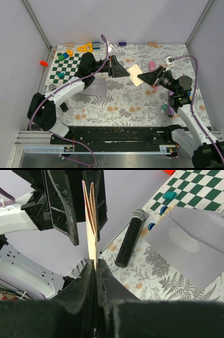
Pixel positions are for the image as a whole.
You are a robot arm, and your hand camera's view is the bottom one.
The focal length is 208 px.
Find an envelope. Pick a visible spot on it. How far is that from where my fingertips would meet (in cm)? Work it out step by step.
Where the fingertips would meet: pixel (96, 263), depth ≈ 14.9 cm
Envelope: pixel (199, 242), depth ≈ 48.2 cm
Forward = object depth - fingertip depth = 48.2 - 14.9 = 33.3 cm
Right of the fingertips ≈ 23.8 cm
Down from the fingertips ≈ -0.7 cm
Total distance = √(forward² + right² + down²) = √(33.3² + 23.8² + (-0.7)²) = 40.9 cm
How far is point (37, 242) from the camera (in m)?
0.87
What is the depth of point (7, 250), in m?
0.52
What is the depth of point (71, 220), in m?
0.19
